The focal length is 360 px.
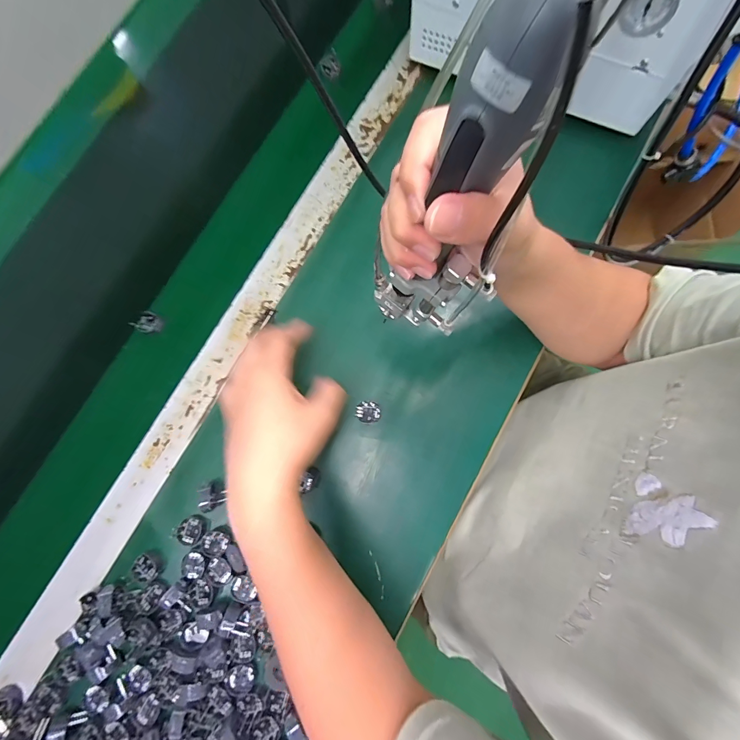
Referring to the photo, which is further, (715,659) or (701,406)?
(701,406)

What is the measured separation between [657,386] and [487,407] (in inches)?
6.55

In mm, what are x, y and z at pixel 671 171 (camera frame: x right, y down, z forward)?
(399, -262, 473)

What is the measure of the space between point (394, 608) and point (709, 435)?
309mm

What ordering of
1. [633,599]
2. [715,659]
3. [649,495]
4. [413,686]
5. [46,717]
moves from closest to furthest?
[715,659] → [633,599] → [649,495] → [413,686] → [46,717]

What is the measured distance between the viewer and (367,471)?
395 millimetres

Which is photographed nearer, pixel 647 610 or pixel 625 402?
pixel 647 610

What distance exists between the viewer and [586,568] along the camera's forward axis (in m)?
0.263

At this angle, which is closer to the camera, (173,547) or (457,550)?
(173,547)

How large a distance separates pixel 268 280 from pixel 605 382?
1.264ft

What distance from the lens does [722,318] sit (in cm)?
26.9

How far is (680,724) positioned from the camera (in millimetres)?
163

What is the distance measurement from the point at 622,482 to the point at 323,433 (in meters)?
0.244

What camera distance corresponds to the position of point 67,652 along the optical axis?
0.358 meters

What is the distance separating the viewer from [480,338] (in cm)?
42.9

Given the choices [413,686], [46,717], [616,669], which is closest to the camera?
[616,669]

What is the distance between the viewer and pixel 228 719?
34.4 cm

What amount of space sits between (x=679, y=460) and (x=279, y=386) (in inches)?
11.81

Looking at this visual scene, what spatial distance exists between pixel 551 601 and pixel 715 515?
0.406ft

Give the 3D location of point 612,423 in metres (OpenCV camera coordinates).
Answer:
(0.219, 0.049, 0.323)

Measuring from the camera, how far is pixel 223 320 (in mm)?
430

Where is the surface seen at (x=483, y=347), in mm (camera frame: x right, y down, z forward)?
(136, -27, 430)

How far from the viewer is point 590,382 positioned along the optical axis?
36.9 centimetres
